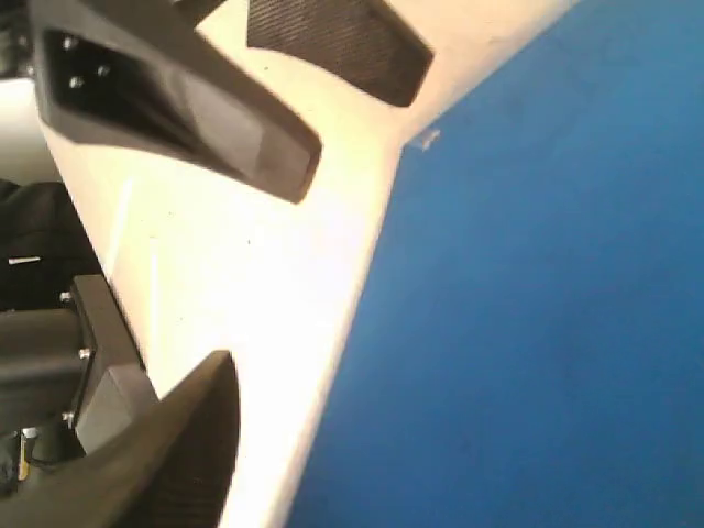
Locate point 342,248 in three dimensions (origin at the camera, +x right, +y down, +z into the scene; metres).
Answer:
(-0.004, 0.003, 0.258)

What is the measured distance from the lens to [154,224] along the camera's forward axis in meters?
0.428

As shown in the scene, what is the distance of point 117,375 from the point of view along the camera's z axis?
41.8cm

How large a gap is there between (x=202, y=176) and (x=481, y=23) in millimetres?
224

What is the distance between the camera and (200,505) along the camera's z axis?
0.093m

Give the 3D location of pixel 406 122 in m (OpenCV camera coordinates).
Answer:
(0.024, -0.050, 0.228)

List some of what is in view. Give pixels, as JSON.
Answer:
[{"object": "blue cover", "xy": [550, 276]}]

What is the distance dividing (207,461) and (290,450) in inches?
8.06

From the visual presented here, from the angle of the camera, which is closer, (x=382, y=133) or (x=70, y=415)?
(x=382, y=133)

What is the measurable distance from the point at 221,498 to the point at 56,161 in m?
0.648

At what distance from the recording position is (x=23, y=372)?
41.8 cm

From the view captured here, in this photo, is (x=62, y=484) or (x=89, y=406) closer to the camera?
(x=62, y=484)

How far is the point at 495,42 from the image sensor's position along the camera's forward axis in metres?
0.197

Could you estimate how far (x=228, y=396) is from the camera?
4.25 inches

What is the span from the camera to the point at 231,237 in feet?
1.107

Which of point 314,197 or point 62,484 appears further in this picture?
point 314,197

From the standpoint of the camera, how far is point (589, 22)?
16.8 centimetres

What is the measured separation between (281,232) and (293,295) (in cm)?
3.6
